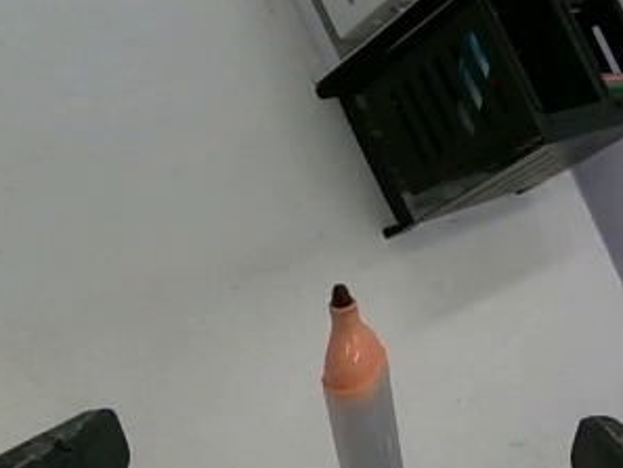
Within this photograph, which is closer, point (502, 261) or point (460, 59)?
point (460, 59)

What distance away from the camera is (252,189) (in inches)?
18.80

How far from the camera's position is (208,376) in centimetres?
40.7

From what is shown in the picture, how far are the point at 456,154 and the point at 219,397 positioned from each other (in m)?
0.204

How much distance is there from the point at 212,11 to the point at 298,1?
0.074 m

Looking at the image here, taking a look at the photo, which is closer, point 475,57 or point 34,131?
point 34,131

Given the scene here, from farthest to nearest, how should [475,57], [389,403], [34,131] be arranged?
[475,57] → [34,131] → [389,403]

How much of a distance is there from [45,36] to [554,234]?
1.356ft

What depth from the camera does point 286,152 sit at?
19.93 inches

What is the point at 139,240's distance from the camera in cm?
41.6

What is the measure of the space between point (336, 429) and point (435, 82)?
1.040 feet

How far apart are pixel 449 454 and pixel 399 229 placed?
0.145 meters

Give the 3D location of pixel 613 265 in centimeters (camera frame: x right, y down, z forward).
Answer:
(26.5, 2.7, 70.6)

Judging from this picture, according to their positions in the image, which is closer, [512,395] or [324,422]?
[324,422]

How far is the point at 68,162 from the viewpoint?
41.0cm

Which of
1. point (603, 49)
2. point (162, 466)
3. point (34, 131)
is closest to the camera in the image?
point (162, 466)

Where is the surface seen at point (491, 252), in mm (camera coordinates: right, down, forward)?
(132, 14, 598)

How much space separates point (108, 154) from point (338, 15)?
191 mm

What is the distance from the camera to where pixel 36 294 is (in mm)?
371

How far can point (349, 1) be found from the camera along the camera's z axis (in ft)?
1.742

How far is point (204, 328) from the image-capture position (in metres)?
0.417

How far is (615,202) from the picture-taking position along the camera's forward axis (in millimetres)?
762

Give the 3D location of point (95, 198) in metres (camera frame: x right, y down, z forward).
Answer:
(-0.103, -0.016, 0.411)
